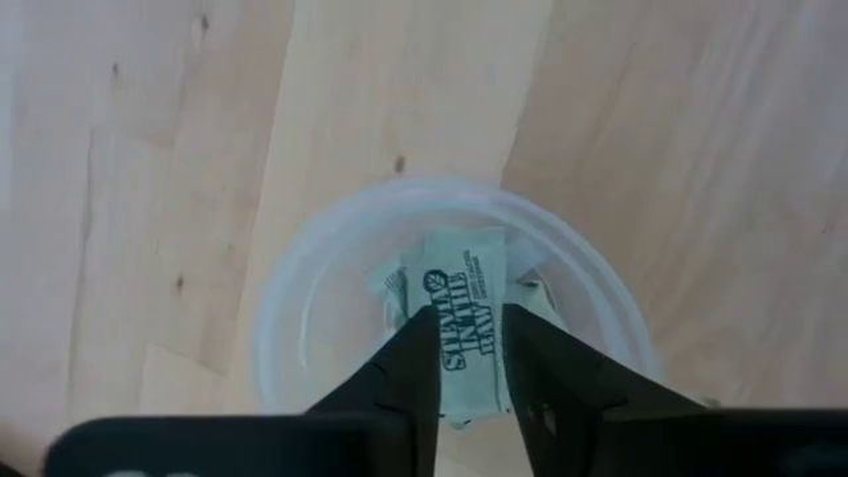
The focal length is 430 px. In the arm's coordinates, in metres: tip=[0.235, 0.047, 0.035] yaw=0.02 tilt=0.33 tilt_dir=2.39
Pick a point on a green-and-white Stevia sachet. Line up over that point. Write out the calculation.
Green-and-white Stevia sachet: pixel (467, 284)
Where the gripper would land: (479, 294)
Gap right in the picture ≈ -0.004 m
Gap up in the picture ≈ 0.003 m
Picture right, in the arm's axes = (cos(yaw), sin(yaw)) = (cos(0.02), sin(0.02)) = (1.000, 0.020)
Picture up, in the arm's axes = (-sin(yaw), cos(yaw)) = (-0.020, 1.000)
Move = gap right * picture right + gap up * picture up = -0.004 * (1.000, 0.020) + 0.003 * (-0.020, 1.000) = (-0.004, 0.003) m
New position = tip + move = (0.235, 0.047) + (-0.004, 0.003) = (0.231, 0.050) m
Distance to move = sqrt((-0.004)^2 + 0.003^2) = 0.005 m
Lined up before moving (within 0.02 m)? 0.005 < 0.02, so yes
